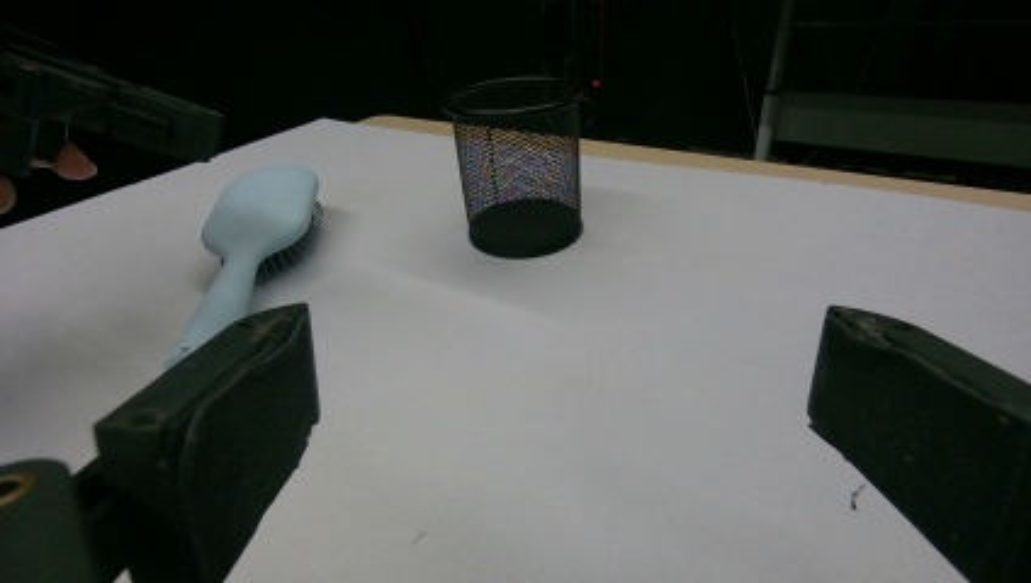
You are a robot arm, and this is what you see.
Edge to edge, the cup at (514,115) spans 3.0 in.
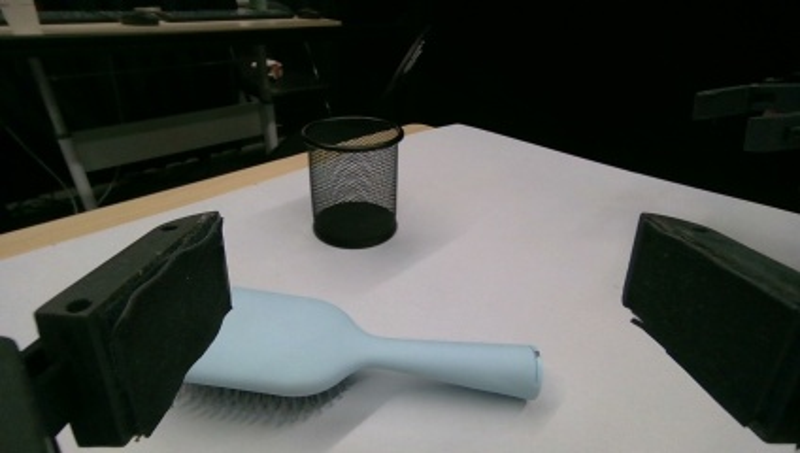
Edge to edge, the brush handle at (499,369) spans 0.9 in.
